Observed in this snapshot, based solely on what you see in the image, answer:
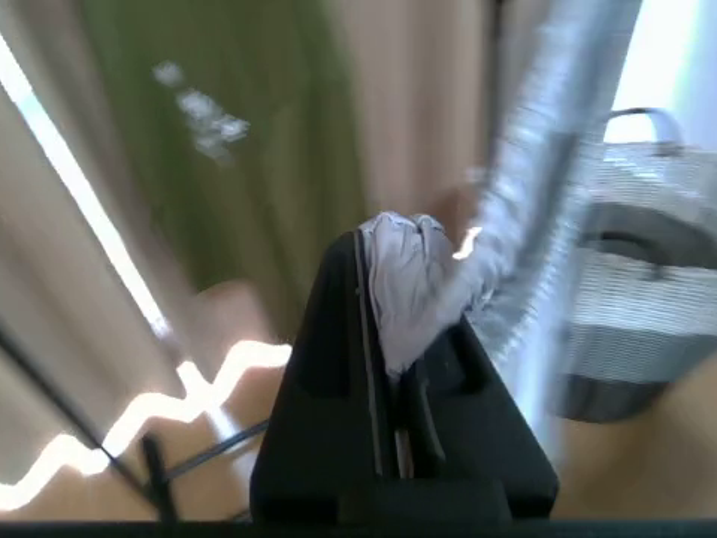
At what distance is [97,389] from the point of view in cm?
102.9

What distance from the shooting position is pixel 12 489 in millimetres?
1027

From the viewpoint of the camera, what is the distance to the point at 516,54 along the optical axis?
110.0 centimetres

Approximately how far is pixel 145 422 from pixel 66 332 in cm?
31.3

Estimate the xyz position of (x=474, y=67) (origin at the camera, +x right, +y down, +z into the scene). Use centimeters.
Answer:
(24.6, -43.3, 106.0)

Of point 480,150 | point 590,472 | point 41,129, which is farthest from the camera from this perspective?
point 480,150

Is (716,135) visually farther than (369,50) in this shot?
Yes

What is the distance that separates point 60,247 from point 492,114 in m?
0.95

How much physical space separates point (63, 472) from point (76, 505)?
0.10 metres

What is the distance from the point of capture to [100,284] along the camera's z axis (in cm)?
86.2

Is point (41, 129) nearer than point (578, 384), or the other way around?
point (41, 129)

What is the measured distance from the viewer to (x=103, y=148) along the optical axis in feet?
2.39

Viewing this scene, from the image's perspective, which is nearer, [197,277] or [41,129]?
[41,129]

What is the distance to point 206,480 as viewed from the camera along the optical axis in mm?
1010

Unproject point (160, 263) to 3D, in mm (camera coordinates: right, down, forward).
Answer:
(-370, -11, 895)

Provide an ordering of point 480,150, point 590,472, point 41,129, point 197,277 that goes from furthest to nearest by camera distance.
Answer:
point 480,150, point 590,472, point 197,277, point 41,129

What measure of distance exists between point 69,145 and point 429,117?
0.69 meters

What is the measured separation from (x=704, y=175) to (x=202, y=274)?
35.78 inches

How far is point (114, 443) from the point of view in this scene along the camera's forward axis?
108.9 cm

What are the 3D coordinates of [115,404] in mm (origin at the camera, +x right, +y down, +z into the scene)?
(-552, 306, 1082)

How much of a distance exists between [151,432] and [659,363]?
3.391ft

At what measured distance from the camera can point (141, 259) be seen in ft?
2.83

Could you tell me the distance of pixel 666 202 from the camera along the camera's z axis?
3.238 ft
